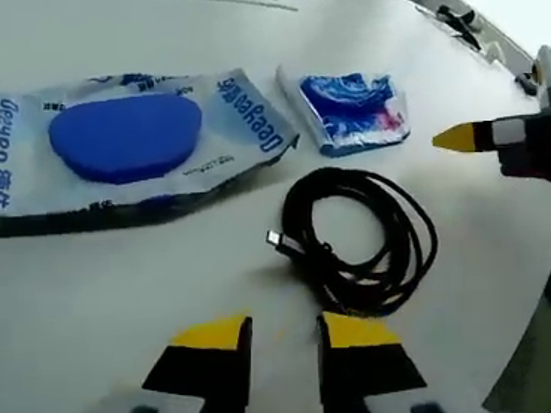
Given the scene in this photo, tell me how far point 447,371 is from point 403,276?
0.255ft

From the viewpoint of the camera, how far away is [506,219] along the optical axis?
0.30 metres

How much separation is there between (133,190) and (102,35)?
0.22 metres

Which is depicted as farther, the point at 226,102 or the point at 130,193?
the point at 226,102

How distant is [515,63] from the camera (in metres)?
1.62

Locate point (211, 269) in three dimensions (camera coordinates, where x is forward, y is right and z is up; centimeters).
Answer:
(16.7, -3.5, -3.4)

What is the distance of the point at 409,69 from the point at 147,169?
1.596ft

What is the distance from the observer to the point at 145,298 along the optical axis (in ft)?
0.48

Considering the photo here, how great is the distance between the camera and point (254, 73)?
11.64 inches

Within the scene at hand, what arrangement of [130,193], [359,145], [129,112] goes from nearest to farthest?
[130,193] → [129,112] → [359,145]

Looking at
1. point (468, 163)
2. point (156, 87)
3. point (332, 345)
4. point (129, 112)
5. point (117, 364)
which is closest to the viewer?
point (332, 345)

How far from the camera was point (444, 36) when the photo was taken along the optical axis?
928 mm

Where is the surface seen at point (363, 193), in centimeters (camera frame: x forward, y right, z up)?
(23.7, 6.8, 1.0)

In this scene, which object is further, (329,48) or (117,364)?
(329,48)

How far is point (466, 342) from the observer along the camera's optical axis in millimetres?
188

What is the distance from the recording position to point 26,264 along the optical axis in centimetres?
12.7

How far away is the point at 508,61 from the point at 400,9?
1513 millimetres

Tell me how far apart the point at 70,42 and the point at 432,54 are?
29.23 inches

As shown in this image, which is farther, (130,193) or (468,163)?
(468,163)

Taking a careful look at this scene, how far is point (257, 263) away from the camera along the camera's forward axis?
0.585ft

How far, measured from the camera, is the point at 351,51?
425 millimetres

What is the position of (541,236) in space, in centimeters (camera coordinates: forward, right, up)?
(31.7, 36.2, -5.1)

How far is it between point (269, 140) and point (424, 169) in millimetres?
181
